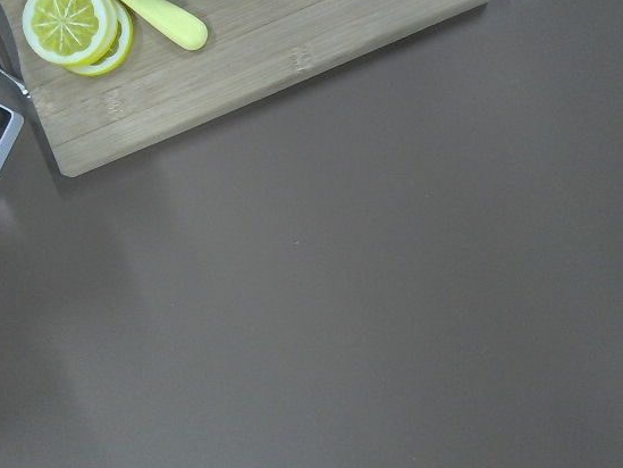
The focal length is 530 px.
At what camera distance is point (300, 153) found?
380 mm

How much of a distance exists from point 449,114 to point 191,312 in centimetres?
23.4

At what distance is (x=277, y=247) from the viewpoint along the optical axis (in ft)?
1.240

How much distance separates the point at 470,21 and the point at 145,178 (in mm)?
260

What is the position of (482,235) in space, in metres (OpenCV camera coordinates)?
(0.122, 0.001, 0.378)

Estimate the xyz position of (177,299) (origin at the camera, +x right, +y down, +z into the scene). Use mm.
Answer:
(-96, 47, 377)

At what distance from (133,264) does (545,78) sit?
0.324 m

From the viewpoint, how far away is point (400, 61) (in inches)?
15.03

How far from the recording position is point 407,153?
0.380 meters

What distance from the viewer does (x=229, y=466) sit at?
0.374 meters

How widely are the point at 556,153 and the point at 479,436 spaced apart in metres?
0.207

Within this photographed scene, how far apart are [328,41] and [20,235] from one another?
26.1 centimetres

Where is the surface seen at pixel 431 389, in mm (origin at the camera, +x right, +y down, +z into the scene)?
(85, 110, 375)

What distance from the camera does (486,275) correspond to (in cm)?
37.7

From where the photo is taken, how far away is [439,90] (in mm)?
381

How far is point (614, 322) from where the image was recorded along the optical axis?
0.377 metres

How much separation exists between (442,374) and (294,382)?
0.343ft

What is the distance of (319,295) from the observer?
37.7 centimetres
